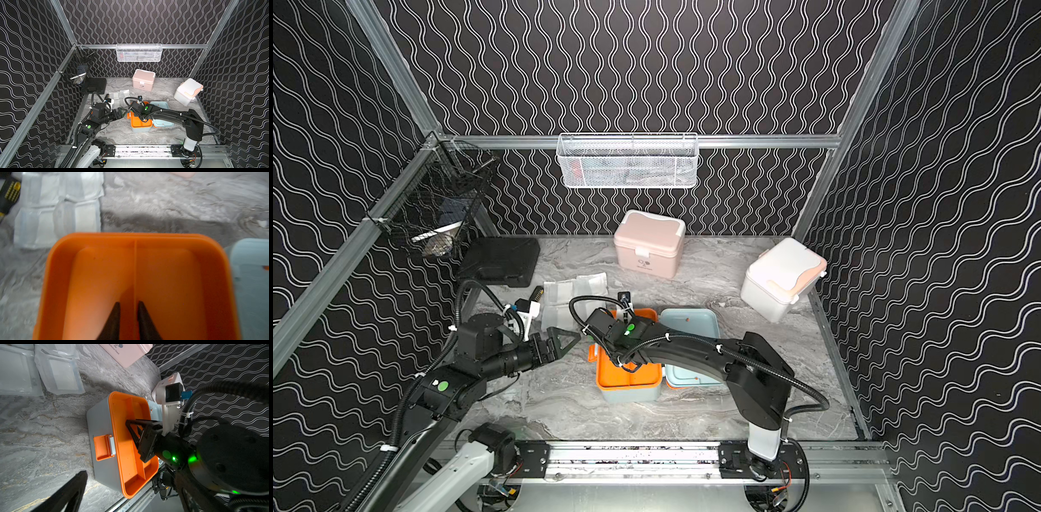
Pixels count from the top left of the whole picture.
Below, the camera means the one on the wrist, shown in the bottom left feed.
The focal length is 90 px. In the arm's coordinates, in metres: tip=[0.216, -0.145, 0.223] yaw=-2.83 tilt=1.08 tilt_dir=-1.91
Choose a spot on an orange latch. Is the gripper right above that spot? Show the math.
Orange latch: at (101, 447)
Spot straight below the gripper: (67, 464)
Gap right in the image ≈ 0.020 m
Gap up in the image ≈ 0.033 m
Image right, in the arm's axes = (cos(yaw), sin(yaw)) = (cos(-2.83), sin(-2.83)) = (-0.952, -0.307)
Image up, in the arm's axes = (-sin(yaw), cos(yaw)) = (0.307, -0.952)
Move = gap right × image right + gap up × image up = 0.020 × (-0.952, -0.307) + 0.033 × (0.307, -0.952) = (-0.009, -0.038) m
Goal = tip + move = (0.216, -0.145) + (-0.009, -0.038) = (0.207, -0.183) m
Distance to move = √((-0.009)² + (-0.038)²) = 0.039 m
Lined up (within 0.02 m)? 0.039 ≥ 0.02, so no
